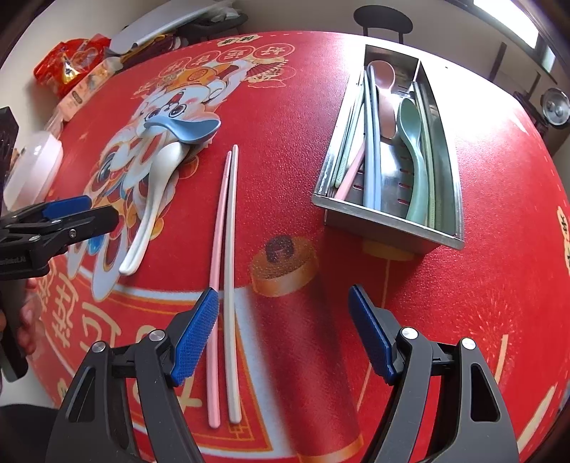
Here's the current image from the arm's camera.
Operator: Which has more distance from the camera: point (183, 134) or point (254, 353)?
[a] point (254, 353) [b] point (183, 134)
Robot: [b] point (183, 134)
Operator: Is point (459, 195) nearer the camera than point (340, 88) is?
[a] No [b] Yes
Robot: [b] Yes
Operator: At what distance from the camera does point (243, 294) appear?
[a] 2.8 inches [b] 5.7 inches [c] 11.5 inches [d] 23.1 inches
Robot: [b] 5.7 inches
